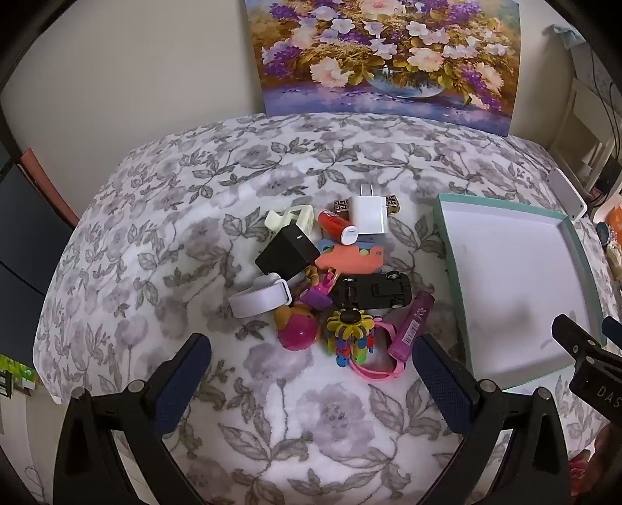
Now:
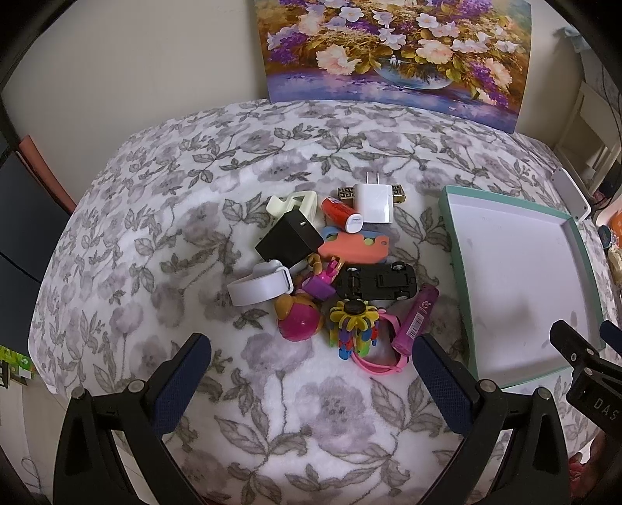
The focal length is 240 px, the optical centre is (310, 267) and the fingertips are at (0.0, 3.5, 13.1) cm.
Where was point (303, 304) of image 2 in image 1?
[302, 314]
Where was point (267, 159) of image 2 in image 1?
[265, 174]
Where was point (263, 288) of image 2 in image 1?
[263, 300]
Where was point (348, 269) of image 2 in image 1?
[345, 279]
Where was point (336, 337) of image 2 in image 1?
[333, 345]
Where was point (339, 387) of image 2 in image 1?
[339, 394]
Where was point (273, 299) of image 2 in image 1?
[272, 310]
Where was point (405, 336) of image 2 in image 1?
[401, 342]
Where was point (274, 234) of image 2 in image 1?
[272, 248]
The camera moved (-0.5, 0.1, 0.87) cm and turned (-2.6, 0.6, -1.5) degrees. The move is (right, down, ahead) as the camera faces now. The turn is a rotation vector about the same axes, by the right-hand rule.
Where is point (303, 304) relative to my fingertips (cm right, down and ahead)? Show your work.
In image 1: (302, 314)
Lens distortion: small
With the camera's turn undone = (302, 314) rotated by (2.6, -0.6, 1.5) degrees = (298, 303)
Shift in x = 298 − 303 = -5 px, too small to triangulate
Depth by eye ≈ 19.6 cm
Right of the camera = (x − centre x) × depth / focal length = (303 − 310) × 19.6 / 240 = -0.6 cm
Down from the camera = (y − centre y) × depth / focal length = (304 − 267) × 19.6 / 240 = 3.0 cm
Offset = (right, down, depth) − fingertips = (-0.6, 3.0, 19.6) − (0.0, 3.5, 13.1) = (-0.6, -0.5, 6.5) cm
Would the fingertips close on that exact spot? no
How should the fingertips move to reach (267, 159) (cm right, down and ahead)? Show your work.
In image 1: (265, 174)
Lens distortion: small
With the camera's turn undone = (265, 174) rotated by (2.6, -0.6, 1.5) degrees = (264, 160)
Shift in x = 264 − 267 = -3 px, too small to triangulate
Depth by eye ≈ 31.4 cm
Right of the camera ≈ -6.1 cm
Down from the camera ≈ -15.3 cm
Offset = (right, down, depth) − fingertips = (-6.1, -15.3, 31.4) − (0.0, 3.5, 13.1) = (-6.1, -18.8, 18.3) cm
Would the fingertips close on that exact spot? no
